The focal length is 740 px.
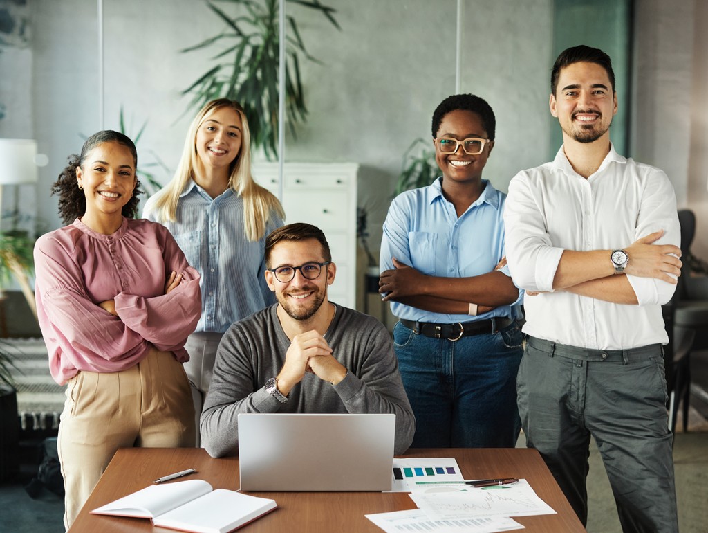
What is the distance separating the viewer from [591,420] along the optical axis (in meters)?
2.17

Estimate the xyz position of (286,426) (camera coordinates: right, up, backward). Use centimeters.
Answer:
(-15, -36, -166)

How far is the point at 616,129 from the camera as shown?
4.15 m

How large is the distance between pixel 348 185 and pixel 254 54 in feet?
2.84

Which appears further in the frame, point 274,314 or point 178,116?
point 178,116

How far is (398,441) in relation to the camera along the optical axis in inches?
76.9

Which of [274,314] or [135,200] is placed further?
[135,200]

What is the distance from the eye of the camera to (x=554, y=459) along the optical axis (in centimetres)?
224

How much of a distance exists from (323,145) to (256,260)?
1454 millimetres

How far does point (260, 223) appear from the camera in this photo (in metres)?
2.75

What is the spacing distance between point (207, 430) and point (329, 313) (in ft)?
1.56

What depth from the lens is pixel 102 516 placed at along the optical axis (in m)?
1.60

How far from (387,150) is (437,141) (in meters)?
1.35

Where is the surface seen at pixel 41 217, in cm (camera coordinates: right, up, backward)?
(-170, 27, -405)

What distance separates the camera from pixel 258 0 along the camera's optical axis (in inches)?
157

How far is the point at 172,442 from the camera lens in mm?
2225

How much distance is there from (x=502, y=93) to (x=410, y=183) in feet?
2.29

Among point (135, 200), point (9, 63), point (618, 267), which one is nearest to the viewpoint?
point (618, 267)

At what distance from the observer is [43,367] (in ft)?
13.5

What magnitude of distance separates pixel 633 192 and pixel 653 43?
88.0 inches

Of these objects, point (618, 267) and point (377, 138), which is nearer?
point (618, 267)

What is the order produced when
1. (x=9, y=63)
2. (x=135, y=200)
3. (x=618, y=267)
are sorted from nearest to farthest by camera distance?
1. (x=618, y=267)
2. (x=135, y=200)
3. (x=9, y=63)

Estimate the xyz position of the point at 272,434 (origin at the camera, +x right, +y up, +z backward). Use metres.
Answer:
(-0.18, -0.38, -1.67)
